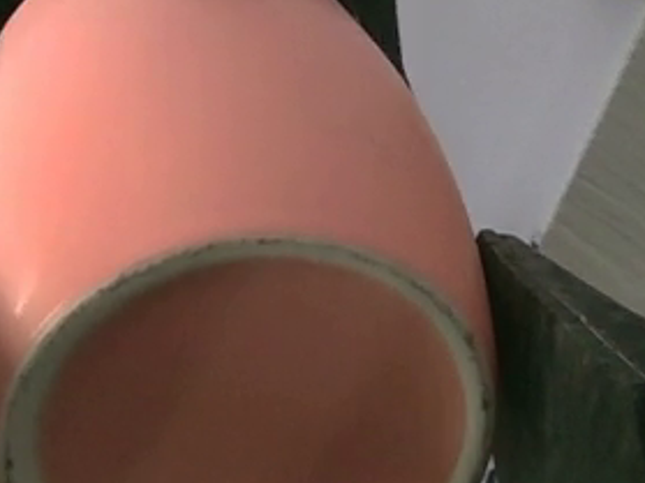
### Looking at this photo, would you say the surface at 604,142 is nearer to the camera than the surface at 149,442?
no

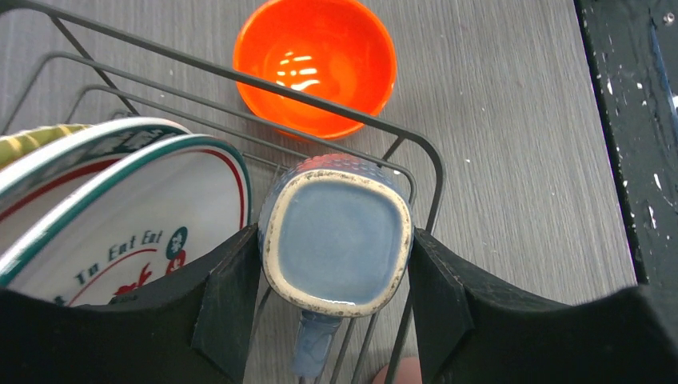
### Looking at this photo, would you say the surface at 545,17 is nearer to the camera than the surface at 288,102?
no

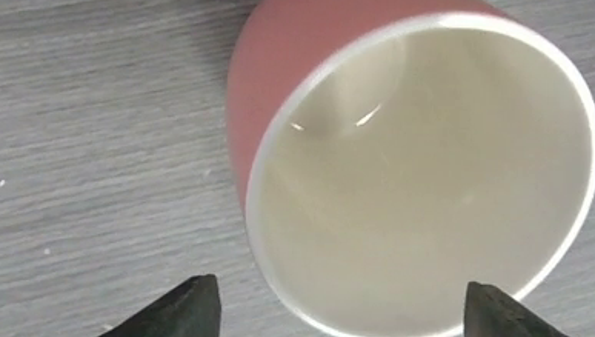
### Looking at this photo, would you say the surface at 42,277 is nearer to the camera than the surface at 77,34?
no

